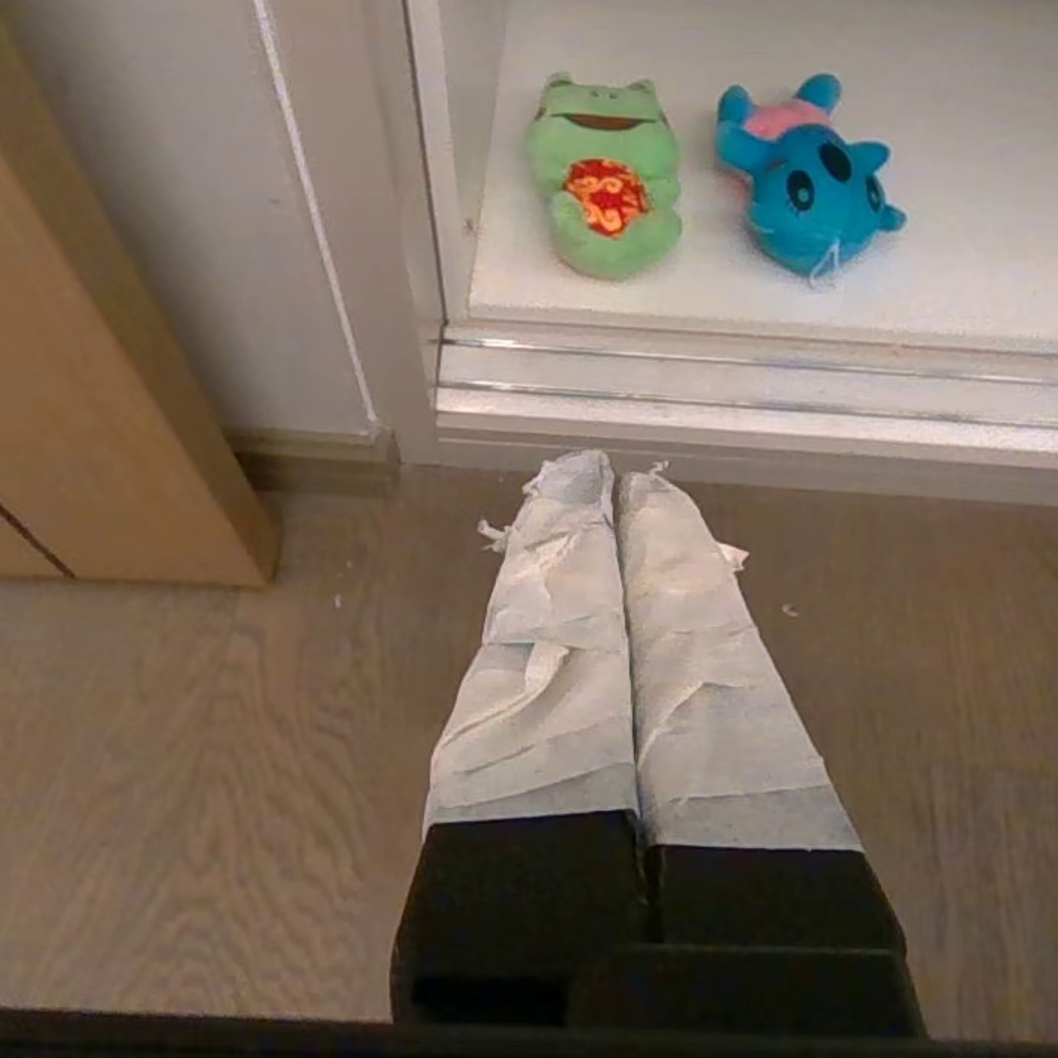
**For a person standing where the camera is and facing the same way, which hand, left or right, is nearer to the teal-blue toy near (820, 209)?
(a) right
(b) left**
a

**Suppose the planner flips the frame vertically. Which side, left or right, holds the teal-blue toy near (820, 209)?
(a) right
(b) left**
a

